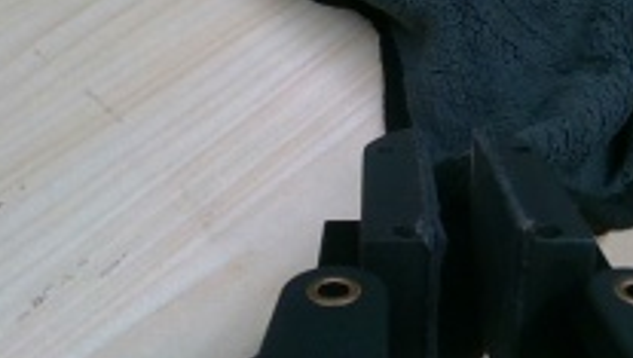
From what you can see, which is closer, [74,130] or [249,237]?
[249,237]

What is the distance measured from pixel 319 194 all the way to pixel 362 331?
13.2 centimetres

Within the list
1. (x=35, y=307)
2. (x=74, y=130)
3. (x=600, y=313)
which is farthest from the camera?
(x=74, y=130)

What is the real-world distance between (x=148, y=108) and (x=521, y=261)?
164mm

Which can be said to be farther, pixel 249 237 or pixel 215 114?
pixel 215 114

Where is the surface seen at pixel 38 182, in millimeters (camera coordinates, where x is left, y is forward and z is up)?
(81, 204, -1)

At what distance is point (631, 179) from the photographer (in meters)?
0.18

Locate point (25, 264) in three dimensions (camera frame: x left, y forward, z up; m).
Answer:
(0.078, 0.190, -0.023)

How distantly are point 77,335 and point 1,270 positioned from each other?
0.03 meters

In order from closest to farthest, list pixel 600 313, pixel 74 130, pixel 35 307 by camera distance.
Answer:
1. pixel 600 313
2. pixel 35 307
3. pixel 74 130

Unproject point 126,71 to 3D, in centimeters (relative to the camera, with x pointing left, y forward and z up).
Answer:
(6.2, 22.6, 3.6)

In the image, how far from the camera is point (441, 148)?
20.3 centimetres

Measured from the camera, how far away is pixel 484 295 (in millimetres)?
90

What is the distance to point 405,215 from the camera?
83mm

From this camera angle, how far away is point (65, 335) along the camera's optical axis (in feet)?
0.59

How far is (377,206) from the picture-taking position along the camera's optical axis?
3.41 inches

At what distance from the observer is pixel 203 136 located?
21.2cm

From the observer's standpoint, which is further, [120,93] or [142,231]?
[120,93]

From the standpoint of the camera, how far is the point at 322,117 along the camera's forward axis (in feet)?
0.70

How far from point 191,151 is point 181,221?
0.02 m

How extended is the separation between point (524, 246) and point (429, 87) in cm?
14.4

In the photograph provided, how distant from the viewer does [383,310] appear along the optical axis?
7.0cm

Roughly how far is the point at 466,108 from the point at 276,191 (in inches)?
2.59
